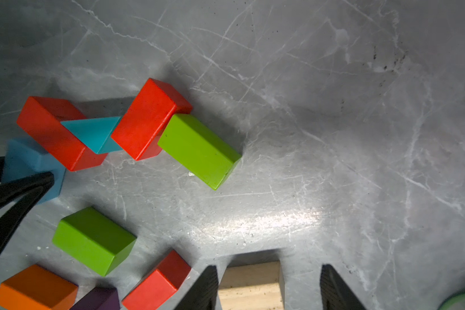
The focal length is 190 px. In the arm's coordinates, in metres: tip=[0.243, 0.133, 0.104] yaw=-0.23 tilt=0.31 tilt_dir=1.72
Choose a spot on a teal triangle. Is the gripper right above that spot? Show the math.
Teal triangle: pixel (92, 131)
Going straight down, the gripper lands at: (272, 204)
Error right in the image ≈ -0.151 m
Error up in the image ≈ 0.066 m
Image right, in the arm's axes = (cos(yaw), sin(yaw)) = (cos(-0.23), sin(-0.23)) = (0.974, -0.228)
Image up, in the arm's axes = (-sin(yaw), cos(yaw)) = (0.228, 0.974)
Move = error right × image right + error up × image up = -0.151 × (0.974, -0.228) + 0.066 × (0.228, 0.974) = (-0.132, 0.099) m
Target = tip + move = (0.243, 0.133) + (-0.132, 0.099) = (0.111, 0.232) m
Length of the move = √((-0.132)² + 0.099²) = 0.165 m
Lined up (within 0.02 m)? 0.165 ≥ 0.02, so no
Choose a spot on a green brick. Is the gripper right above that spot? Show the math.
Green brick: pixel (96, 241)
Going straight down, the gripper lands at: (272, 204)
Error right in the image ≈ -0.169 m
Error up in the image ≈ -0.032 m
Image right, in the arm's axes = (cos(yaw), sin(yaw)) = (cos(-0.23), sin(-0.23)) = (0.974, -0.228)
Image up, in the arm's axes = (-sin(yaw), cos(yaw)) = (0.228, 0.974)
Move = error right × image right + error up × image up = -0.169 × (0.974, -0.228) + (-0.032) × (0.228, 0.974) = (-0.172, 0.007) m
Target = tip + move = (0.243, 0.133) + (-0.172, 0.007) = (0.071, 0.140) m
Length of the move = √((-0.172)² + 0.007²) = 0.172 m
Lined up (within 0.02 m)? 0.172 ≥ 0.02, so no
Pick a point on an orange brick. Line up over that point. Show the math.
Orange brick: pixel (37, 295)
Going straight down, the gripper lands at: (272, 204)
Error right in the image ≈ -0.256 m
Error up in the image ≈ -0.100 m
Image right, in the arm's axes = (cos(yaw), sin(yaw)) = (cos(-0.23), sin(-0.23)) = (0.974, -0.228)
Image up, in the arm's axes = (-sin(yaw), cos(yaw)) = (0.228, 0.974)
Move = error right × image right + error up × image up = -0.256 × (0.974, -0.228) + (-0.100) × (0.228, 0.974) = (-0.272, -0.039) m
Target = tip + move = (0.243, 0.133) + (-0.272, -0.039) = (-0.029, 0.094) m
Length of the move = √((-0.272)² + (-0.039)²) = 0.275 m
Already lined up (within 0.02 m)? 0.275 ≥ 0.02, so no
